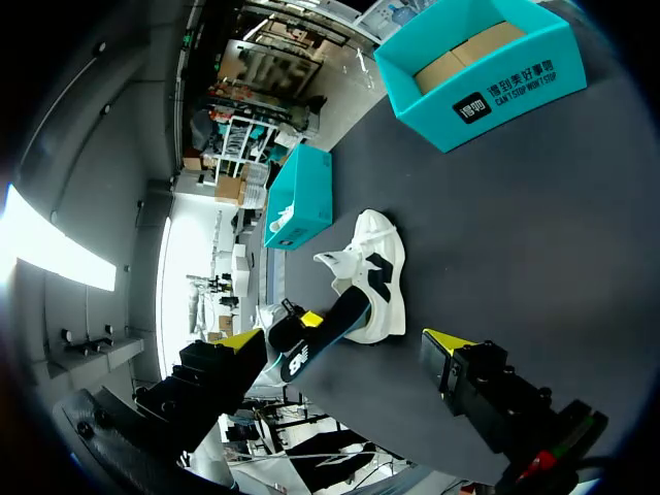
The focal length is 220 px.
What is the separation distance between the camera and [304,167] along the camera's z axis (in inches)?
26.97

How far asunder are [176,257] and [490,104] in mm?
5187

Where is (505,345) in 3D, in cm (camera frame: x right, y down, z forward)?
(24.2, 13.8, 23.6)

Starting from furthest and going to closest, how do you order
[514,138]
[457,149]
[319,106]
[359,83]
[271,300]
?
[319,106] → [359,83] → [271,300] → [457,149] → [514,138]

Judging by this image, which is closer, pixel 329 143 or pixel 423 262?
pixel 423 262

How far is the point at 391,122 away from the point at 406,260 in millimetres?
381

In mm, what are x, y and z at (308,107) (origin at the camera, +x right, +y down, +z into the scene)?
(-594, -2453, 3004)

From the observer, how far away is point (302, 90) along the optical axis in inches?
160.59

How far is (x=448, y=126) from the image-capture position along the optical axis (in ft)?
0.950

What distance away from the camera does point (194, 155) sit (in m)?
3.528

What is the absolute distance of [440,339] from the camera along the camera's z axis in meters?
0.092

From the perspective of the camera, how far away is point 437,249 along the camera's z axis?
37.1 centimetres

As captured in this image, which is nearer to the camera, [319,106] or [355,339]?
[355,339]

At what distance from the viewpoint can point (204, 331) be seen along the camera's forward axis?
6.836 ft

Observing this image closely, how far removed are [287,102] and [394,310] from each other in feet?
12.101

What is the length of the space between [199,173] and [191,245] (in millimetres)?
1813

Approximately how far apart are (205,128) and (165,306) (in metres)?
3.583

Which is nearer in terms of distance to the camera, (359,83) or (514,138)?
(514,138)

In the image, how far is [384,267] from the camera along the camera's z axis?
1.379 feet

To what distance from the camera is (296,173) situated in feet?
2.165

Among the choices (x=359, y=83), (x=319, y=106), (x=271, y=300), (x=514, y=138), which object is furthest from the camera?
(x=319, y=106)

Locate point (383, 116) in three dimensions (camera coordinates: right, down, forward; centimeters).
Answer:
(11.4, -40.5, 53.6)

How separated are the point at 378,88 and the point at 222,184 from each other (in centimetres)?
232.4
